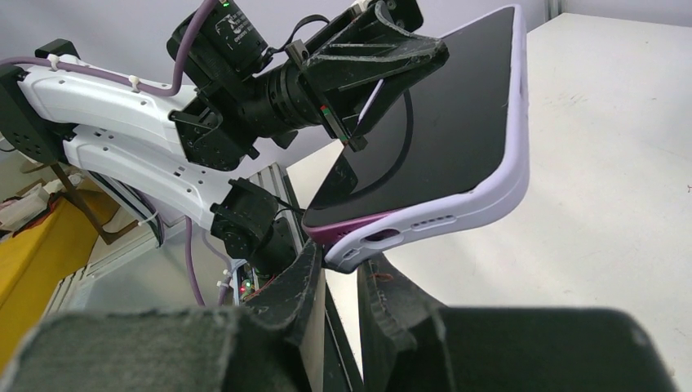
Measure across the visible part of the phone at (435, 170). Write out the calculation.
True span ≈ 9.5 cm
Edge pixels: (345, 272), (526, 70)
Span in pixels = √((526 − 345)² + (272 − 70)²) = 271 px
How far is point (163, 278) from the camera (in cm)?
65.7
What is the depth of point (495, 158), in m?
0.093
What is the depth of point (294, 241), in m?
0.577
